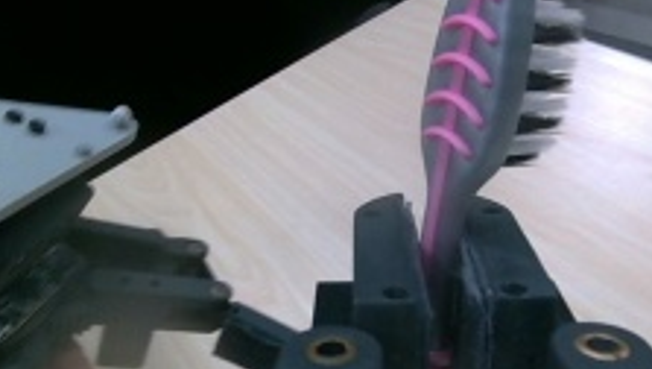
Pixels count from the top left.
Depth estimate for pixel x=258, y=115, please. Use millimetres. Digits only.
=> 583
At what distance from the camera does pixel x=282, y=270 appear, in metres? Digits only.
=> 0.424
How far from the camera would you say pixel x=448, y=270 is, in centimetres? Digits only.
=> 8.6
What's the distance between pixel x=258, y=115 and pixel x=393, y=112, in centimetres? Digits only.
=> 12.8
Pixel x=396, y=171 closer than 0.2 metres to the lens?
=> No.
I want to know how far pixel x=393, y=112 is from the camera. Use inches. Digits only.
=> 20.9
